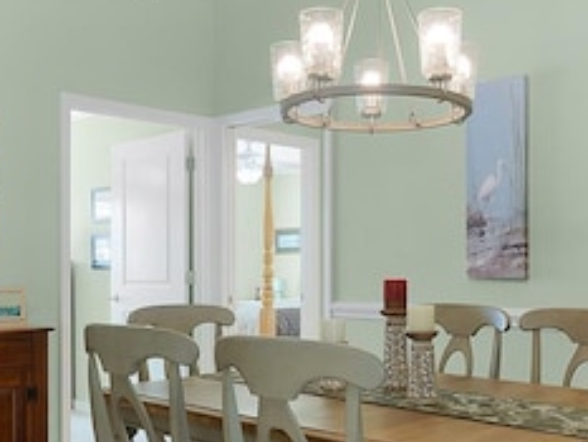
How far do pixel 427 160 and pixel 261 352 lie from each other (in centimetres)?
259

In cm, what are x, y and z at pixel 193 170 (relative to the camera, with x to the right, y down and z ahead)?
(-64, -31, 527)

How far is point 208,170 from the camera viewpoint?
17.3 ft

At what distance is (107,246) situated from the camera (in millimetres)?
6744

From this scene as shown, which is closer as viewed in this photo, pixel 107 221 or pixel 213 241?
pixel 213 241

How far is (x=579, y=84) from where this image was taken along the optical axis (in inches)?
139

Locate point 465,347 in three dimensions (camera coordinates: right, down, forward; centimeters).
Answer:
(66, 49, 304)

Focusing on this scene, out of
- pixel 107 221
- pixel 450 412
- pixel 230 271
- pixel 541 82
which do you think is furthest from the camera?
pixel 107 221

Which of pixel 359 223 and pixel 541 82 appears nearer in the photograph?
pixel 541 82

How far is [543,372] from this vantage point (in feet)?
11.6

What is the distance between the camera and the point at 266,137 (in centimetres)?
541

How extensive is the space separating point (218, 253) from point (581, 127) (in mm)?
2555

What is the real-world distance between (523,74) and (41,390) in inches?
109

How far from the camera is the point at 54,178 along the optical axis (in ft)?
15.1

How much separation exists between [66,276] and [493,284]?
236 centimetres

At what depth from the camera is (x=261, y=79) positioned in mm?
5005

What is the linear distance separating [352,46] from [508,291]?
5.51ft

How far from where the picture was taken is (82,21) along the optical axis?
15.6 ft

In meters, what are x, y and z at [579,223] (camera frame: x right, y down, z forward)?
(1.26, 0.01, 3.49)

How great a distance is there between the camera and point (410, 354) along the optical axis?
243cm

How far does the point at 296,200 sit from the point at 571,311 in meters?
5.91

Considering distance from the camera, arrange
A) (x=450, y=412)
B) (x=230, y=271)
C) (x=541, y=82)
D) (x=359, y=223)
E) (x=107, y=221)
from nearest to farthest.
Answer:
(x=450, y=412) < (x=541, y=82) < (x=359, y=223) < (x=230, y=271) < (x=107, y=221)

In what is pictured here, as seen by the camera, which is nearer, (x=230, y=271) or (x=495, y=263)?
(x=495, y=263)
